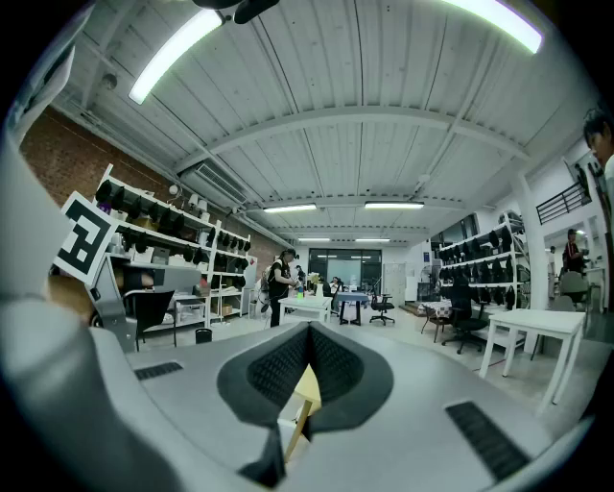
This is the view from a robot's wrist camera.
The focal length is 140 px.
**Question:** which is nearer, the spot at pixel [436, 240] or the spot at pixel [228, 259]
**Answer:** spot at pixel [228, 259]

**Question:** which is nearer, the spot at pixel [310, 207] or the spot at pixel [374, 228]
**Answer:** spot at pixel [310, 207]

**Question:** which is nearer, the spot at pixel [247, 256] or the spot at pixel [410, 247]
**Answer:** spot at pixel [247, 256]

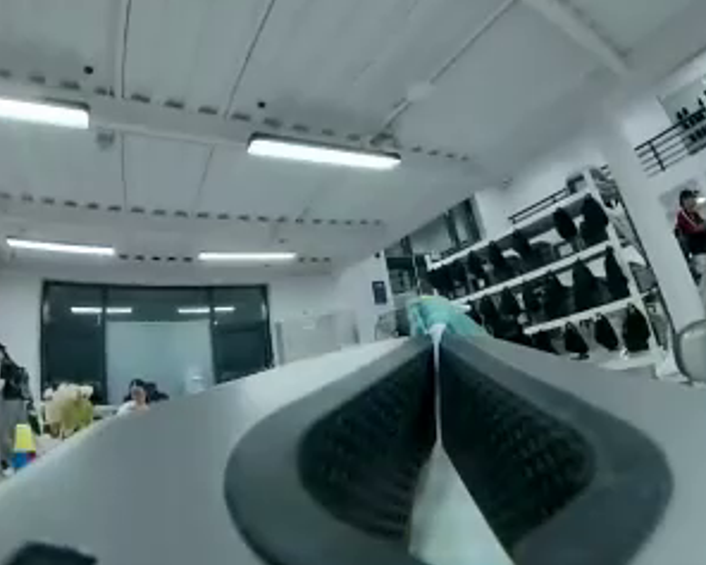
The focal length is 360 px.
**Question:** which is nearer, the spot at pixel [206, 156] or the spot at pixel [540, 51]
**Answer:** spot at pixel [540, 51]

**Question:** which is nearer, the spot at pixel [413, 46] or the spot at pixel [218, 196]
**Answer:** spot at pixel [413, 46]

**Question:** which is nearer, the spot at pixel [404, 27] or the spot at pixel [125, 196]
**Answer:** spot at pixel [404, 27]

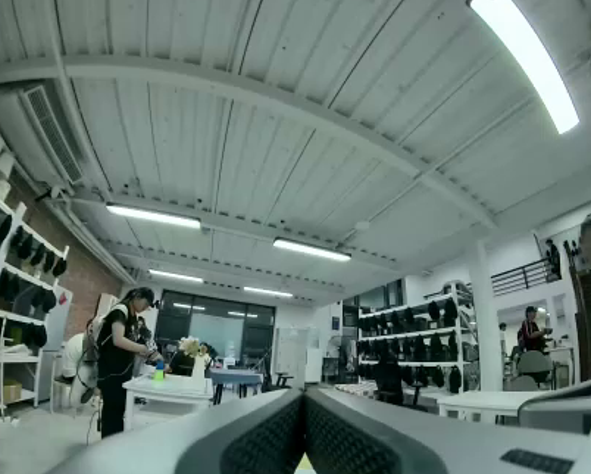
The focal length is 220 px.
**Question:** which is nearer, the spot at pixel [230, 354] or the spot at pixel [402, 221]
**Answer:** spot at pixel [402, 221]

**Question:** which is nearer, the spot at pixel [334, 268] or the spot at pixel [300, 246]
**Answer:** spot at pixel [300, 246]

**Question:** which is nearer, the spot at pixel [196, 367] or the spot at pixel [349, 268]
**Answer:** spot at pixel [196, 367]

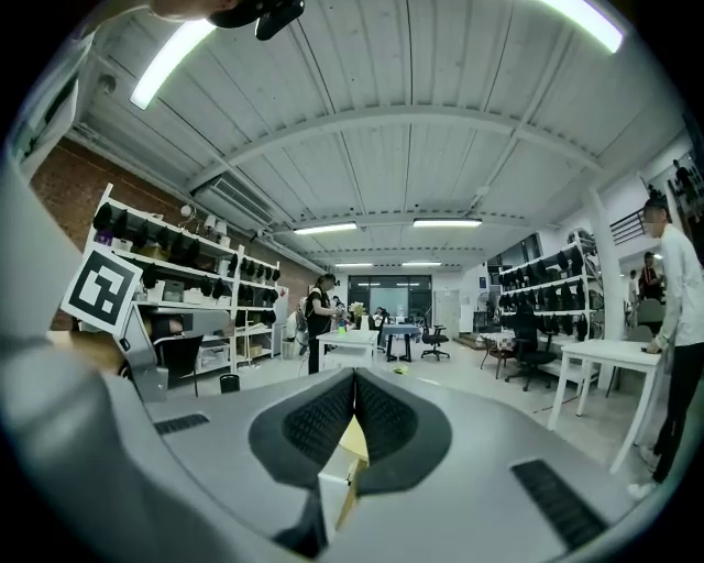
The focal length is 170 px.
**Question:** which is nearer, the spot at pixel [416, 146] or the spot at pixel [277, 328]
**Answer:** spot at pixel [416, 146]

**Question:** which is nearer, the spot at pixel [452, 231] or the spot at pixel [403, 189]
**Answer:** spot at pixel [403, 189]

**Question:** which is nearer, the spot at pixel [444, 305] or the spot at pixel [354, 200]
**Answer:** spot at pixel [354, 200]

